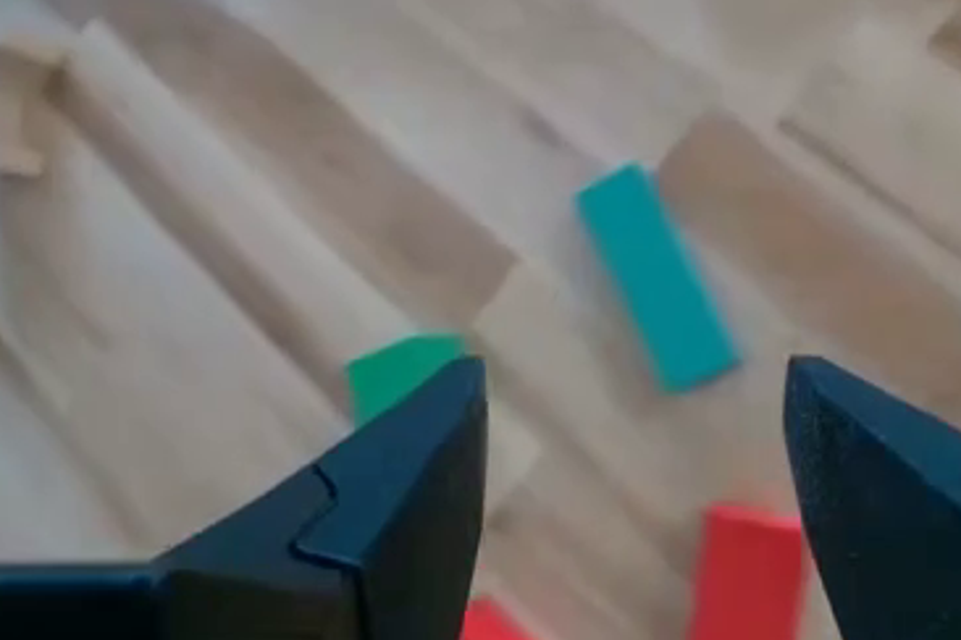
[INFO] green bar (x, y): (657, 276)
